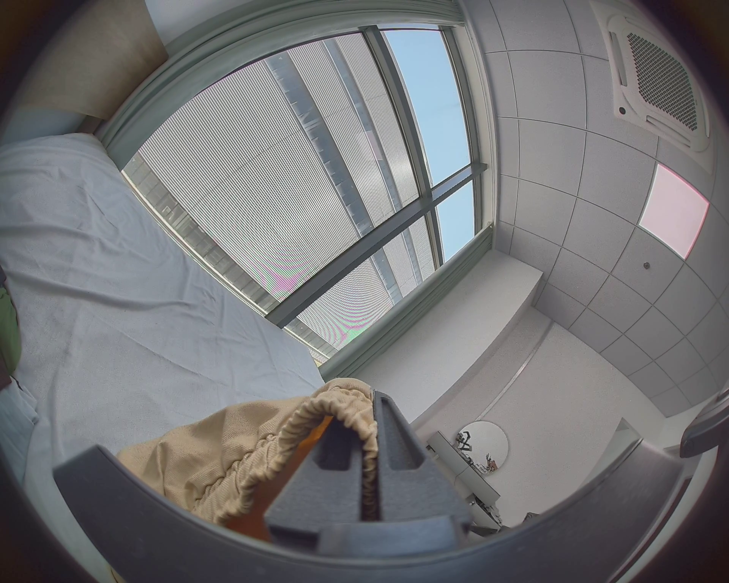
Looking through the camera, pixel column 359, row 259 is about 1.5m away.
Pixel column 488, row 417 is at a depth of 1.8m.
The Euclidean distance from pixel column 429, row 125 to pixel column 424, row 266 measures 1.4m.
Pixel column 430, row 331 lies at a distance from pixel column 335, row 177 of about 1.8m.
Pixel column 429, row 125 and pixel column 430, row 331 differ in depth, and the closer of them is pixel column 429, row 125.
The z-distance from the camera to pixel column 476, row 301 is 2.1m.
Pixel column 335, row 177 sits 1.2m from the camera.
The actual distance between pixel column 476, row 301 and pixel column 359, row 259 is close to 1.5m.
